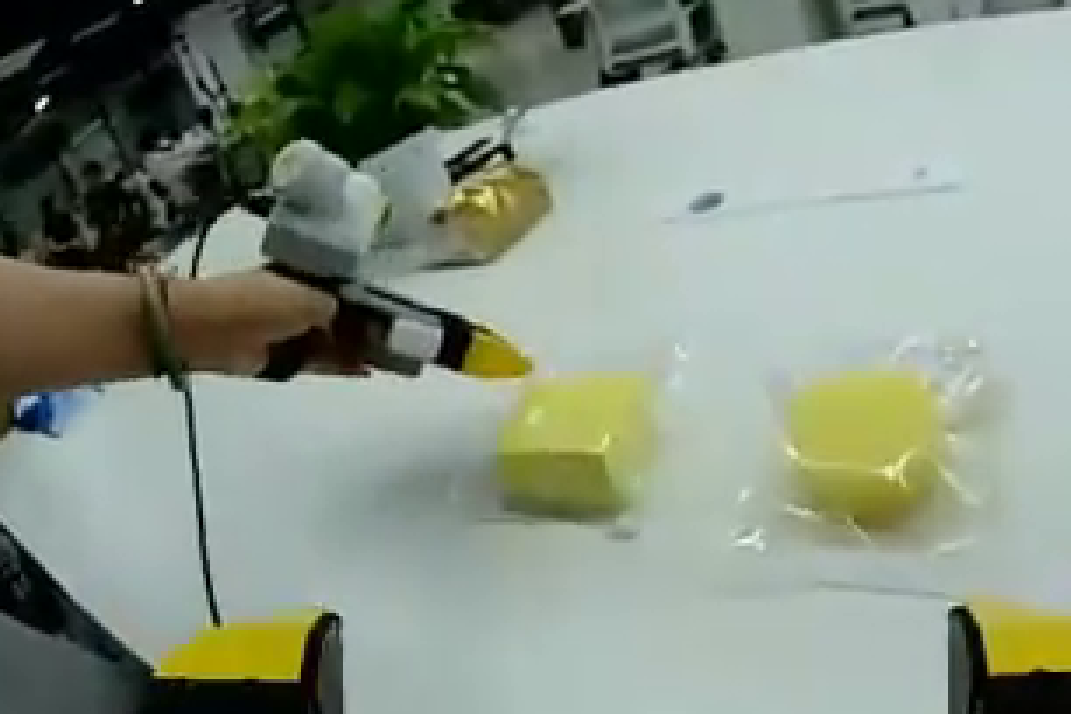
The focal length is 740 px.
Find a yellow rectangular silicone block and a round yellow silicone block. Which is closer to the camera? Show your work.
Yellow rectangular silicone block: pixel (579, 446), depth ≈ 39.0 cm
Round yellow silicone block: pixel (866, 432), depth ≈ 33.0 cm
Compare the depths: 33.0 < 39.0
Answer: round yellow silicone block
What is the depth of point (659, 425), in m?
0.450
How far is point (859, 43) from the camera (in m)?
1.086
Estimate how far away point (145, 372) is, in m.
0.351
